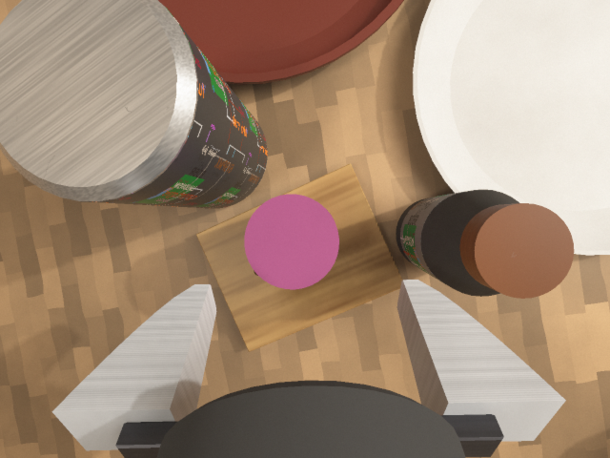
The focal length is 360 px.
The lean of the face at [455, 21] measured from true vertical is 62°.
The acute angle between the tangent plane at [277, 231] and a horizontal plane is 0°.
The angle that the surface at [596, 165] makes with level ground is 0°.
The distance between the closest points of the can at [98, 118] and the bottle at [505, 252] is 0.086m.
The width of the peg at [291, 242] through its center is 0.039m.
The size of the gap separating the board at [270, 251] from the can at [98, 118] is 0.007m.
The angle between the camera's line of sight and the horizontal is 85°.
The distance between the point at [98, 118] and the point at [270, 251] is 0.076m.
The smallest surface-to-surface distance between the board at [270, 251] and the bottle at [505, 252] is 0.006m.
